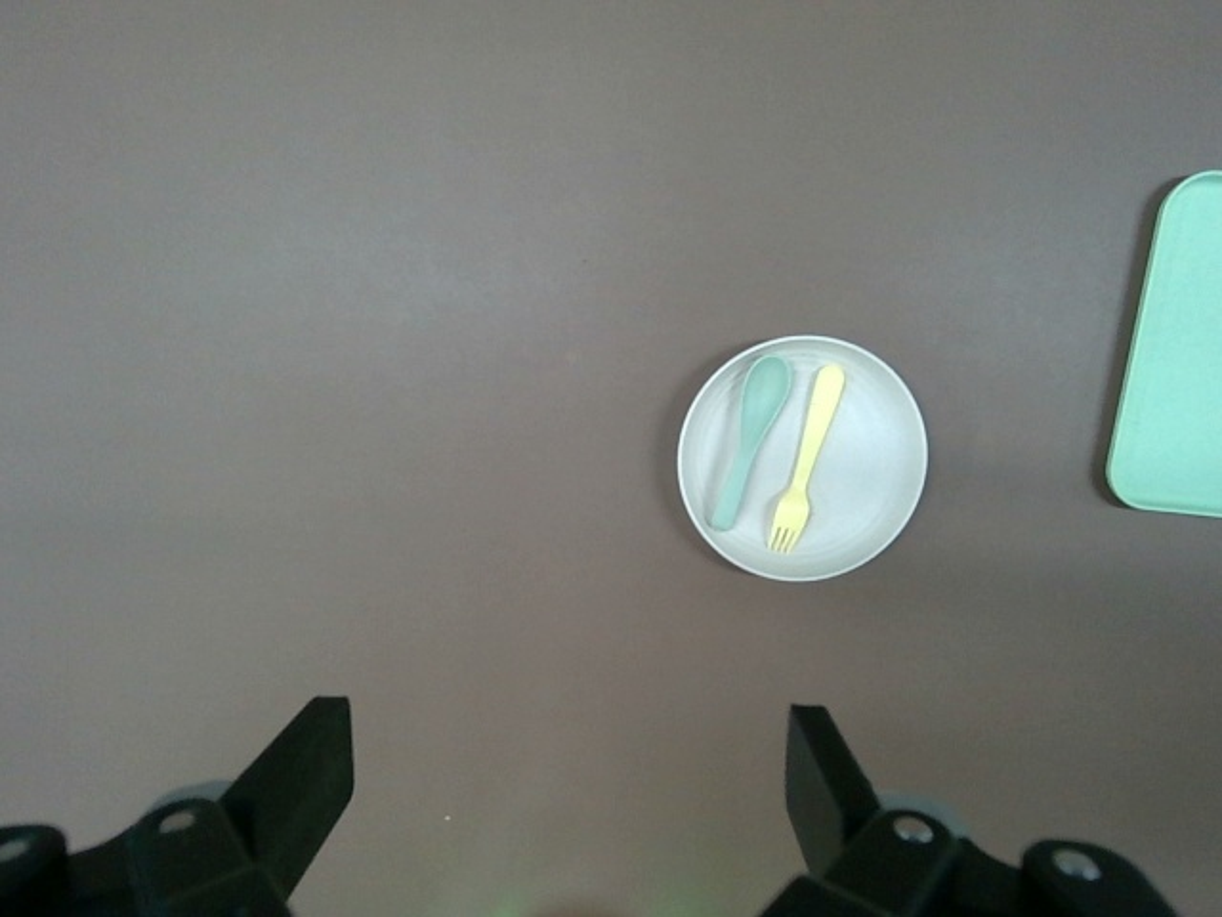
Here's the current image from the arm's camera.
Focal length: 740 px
The estimated width of the plate is 206 mm.
The z-distance from the camera to the spoon is 608 mm.
The distance from the camera to the fork is 612 mm.
